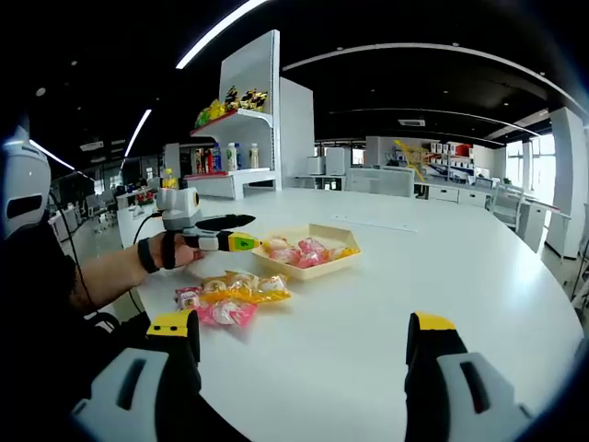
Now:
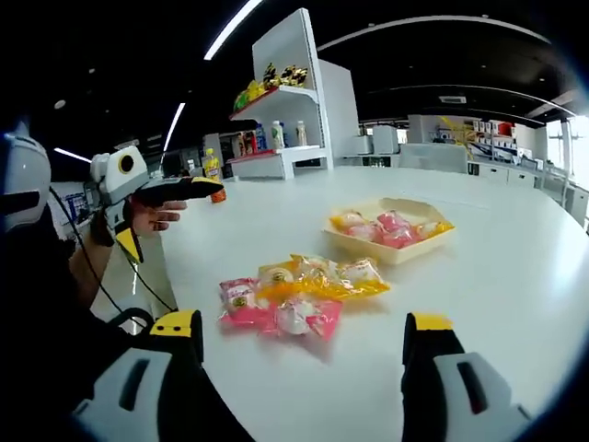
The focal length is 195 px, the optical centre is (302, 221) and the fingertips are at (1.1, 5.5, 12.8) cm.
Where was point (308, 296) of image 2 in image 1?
[234, 300]
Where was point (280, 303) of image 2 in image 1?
[214, 303]
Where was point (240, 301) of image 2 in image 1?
[189, 302]
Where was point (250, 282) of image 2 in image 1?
[197, 289]
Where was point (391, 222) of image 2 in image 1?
[306, 247]
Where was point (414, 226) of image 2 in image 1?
[328, 250]
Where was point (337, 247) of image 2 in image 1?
[262, 265]
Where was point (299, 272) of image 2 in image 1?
[230, 283]
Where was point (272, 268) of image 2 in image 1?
[212, 280]
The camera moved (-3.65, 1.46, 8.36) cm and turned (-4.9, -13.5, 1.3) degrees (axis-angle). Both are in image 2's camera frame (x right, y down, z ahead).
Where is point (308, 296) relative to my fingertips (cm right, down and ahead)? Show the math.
Match in image 1: (234, 300)
Lens distortion: too large to triangulate
Depth ≈ 17.3 cm
Right of the camera ≈ 0.5 cm
Down from the camera ≈ 7.0 cm
From the fingertips = (right, down, depth) - fingertips = (0.5, 7.0, 17.3) - (1.1, 5.5, 12.8) = (-0.6, 1.5, 4.5) cm
Between the fingers? no
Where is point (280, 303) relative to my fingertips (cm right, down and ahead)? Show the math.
Match in image 1: (214, 303)
Lens distortion: too large to triangulate
Depth ≈ 16.7 cm
Right of the camera ≈ -2.1 cm
Down from the camera ≈ 7.5 cm
From the fingertips = (right, down, depth) - fingertips = (-2.1, 7.5, 16.7) - (1.1, 5.5, 12.8) = (-3.2, 2.0, 3.9) cm
Between the fingers? no
